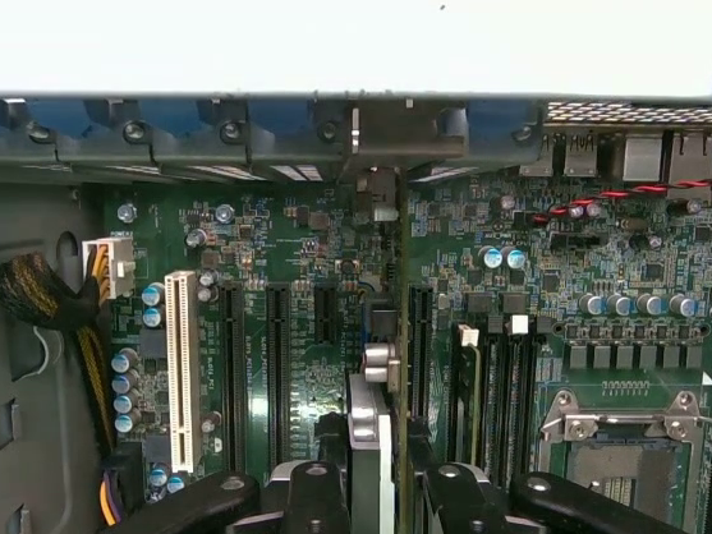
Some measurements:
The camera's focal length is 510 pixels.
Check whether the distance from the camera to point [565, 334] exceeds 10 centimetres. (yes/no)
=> Yes.
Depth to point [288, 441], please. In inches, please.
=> 8.9 inches.
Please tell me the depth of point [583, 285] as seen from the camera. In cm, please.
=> 22.4 centimetres.
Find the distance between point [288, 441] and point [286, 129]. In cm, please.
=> 16.7 centimetres.
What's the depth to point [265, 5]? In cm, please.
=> 6.3 centimetres.
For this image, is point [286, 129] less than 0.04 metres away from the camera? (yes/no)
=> No.
